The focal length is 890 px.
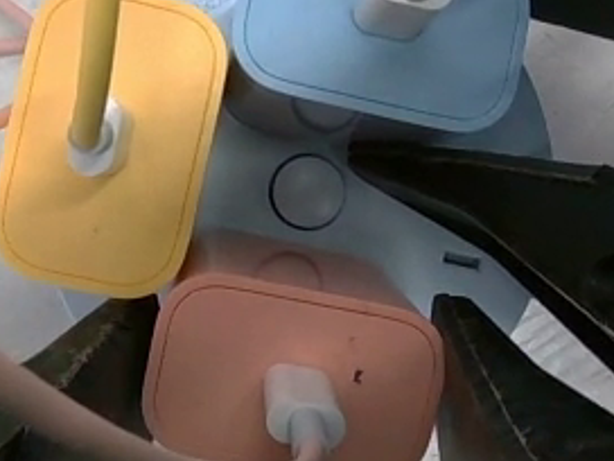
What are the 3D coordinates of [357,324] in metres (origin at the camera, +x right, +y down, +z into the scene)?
(0.007, 0.013, 0.127)

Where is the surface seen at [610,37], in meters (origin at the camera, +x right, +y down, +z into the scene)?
(0.055, -0.035, 0.158)

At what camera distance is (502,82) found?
0.130 metres

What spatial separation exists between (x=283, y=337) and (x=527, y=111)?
7.3cm

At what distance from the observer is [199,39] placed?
0.128 m

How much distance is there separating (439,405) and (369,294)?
0.063ft

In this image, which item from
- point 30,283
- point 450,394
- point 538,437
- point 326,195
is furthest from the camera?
point 30,283

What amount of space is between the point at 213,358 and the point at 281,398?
14 mm

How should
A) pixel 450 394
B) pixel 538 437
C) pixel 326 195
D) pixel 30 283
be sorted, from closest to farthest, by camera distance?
1. pixel 538 437
2. pixel 450 394
3. pixel 326 195
4. pixel 30 283

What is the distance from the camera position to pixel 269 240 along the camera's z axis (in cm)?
16.5

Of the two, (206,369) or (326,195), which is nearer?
(206,369)

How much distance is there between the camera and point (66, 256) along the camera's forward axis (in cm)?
12.8

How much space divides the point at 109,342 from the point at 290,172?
59 mm

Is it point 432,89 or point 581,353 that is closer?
point 432,89

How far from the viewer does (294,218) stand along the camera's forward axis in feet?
0.556

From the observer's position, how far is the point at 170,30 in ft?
0.417

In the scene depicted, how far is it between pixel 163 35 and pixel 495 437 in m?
0.074

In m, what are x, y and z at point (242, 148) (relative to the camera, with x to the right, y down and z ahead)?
(-0.012, -0.015, 0.166)

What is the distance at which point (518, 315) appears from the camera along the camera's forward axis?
179 mm

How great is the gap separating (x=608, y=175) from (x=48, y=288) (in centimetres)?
12.6

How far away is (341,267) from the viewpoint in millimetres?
150

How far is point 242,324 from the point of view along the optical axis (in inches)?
5.01
